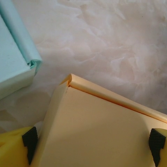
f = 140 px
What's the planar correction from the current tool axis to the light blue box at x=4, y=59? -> left: 40 millimetres, up: 55 millimetres
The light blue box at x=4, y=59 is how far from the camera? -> approximately 61 millimetres
